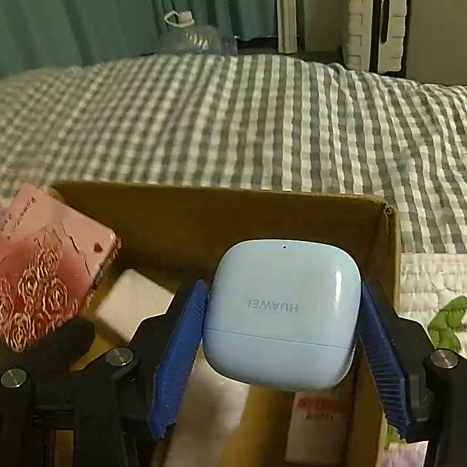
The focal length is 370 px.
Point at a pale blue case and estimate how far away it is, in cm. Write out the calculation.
Position in the image: (283, 307)
Edges: (208, 304), (356, 322)
Span in pixels = sqrt((356 - 208)^2 + (322 - 304)^2) = 149 px
Physical span ≈ 4.6 cm
Depth = focal length * physical span / span in pixels = 370 * 4.6 / 149 = 11.4 cm
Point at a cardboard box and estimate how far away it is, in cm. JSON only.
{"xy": [190, 226], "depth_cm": 23.5}
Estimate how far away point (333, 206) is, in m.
0.199
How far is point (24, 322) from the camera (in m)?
0.122
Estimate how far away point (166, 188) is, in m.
0.209
